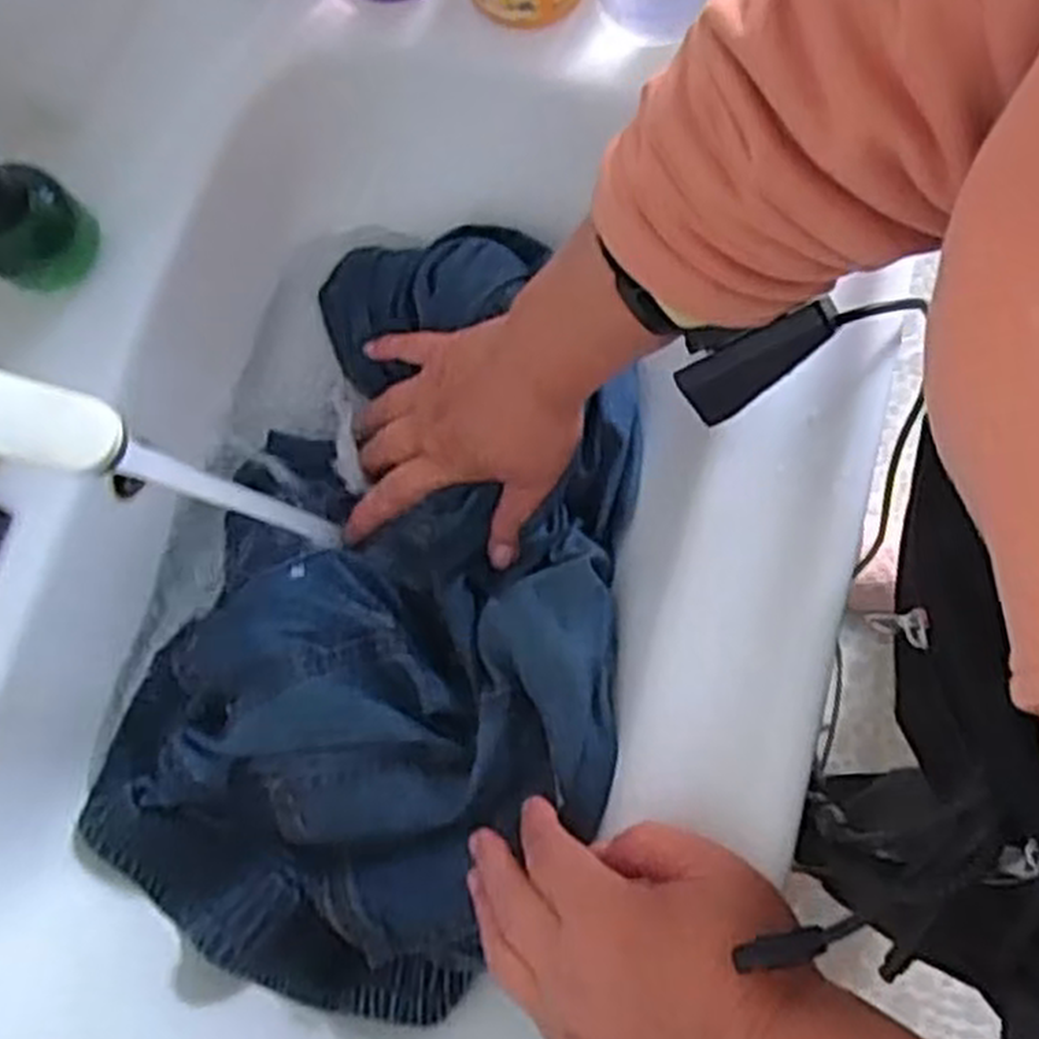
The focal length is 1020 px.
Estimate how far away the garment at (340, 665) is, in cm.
51.2
